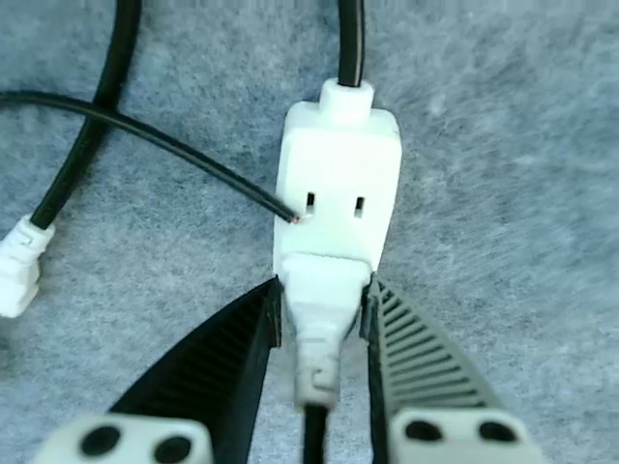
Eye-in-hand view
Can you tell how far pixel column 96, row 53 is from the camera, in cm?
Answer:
Pixel column 96, row 53 sits about 13.8 cm away.
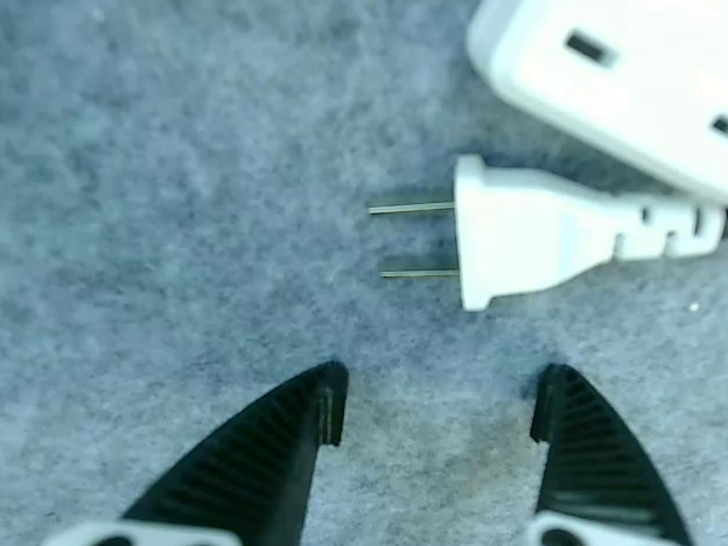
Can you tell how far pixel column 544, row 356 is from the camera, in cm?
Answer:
Pixel column 544, row 356 sits about 12.1 cm away.
